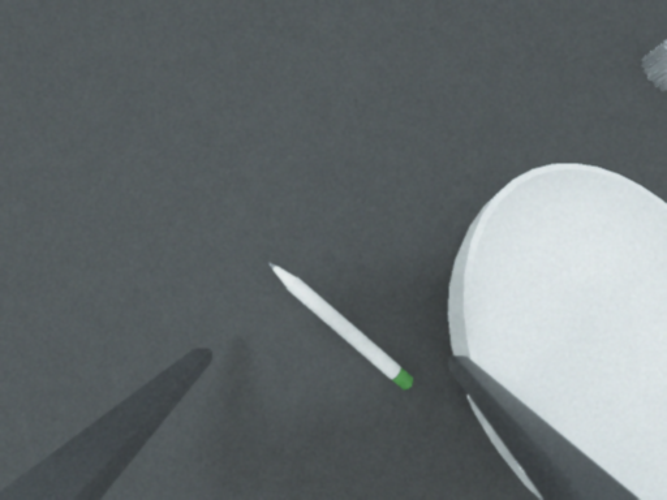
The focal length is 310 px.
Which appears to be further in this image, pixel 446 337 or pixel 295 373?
pixel 446 337

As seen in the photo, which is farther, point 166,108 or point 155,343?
point 166,108

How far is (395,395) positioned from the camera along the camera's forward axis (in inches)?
5.87

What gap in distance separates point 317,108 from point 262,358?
0.14 meters

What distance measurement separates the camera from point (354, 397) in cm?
14.4

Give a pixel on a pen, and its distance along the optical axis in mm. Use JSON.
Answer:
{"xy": [345, 328], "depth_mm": 145}

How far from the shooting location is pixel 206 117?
0.550 feet

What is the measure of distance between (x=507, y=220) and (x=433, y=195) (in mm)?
43

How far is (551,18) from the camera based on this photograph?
0.27 meters

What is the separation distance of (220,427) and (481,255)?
0.15 metres

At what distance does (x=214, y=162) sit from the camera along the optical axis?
0.529 feet

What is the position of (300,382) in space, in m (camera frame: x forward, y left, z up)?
(0.141, 0.015, -0.060)

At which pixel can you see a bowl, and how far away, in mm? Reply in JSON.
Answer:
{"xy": [573, 314], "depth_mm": 182}

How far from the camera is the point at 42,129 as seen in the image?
0.15 meters

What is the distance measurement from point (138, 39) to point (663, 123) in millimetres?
403

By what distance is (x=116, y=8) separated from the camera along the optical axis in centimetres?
17.4

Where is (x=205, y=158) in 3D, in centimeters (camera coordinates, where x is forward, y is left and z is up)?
(16.1, 6.7, 4.8)

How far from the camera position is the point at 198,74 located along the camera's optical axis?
174 millimetres

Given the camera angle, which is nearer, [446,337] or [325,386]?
[325,386]
